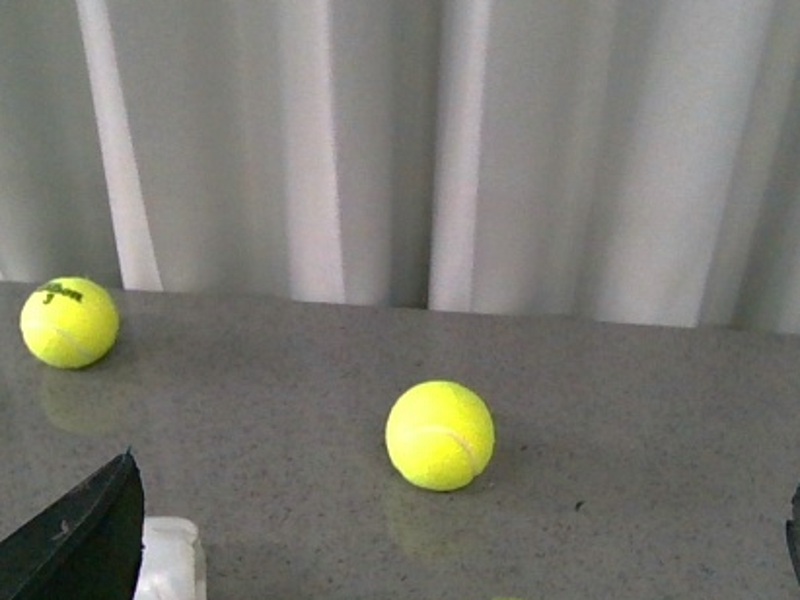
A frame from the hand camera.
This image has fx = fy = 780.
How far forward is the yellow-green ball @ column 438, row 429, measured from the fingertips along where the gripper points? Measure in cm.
around 28.1 centimeters
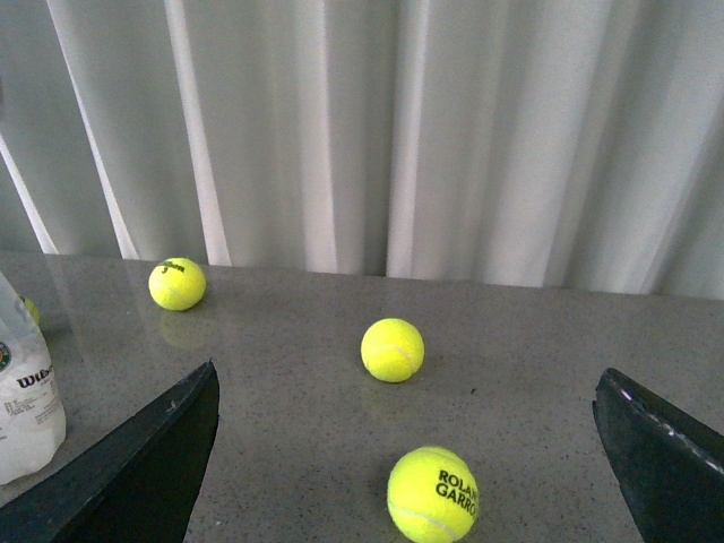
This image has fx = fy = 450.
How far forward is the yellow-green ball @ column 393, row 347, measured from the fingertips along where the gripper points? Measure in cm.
around 28.1 centimeters
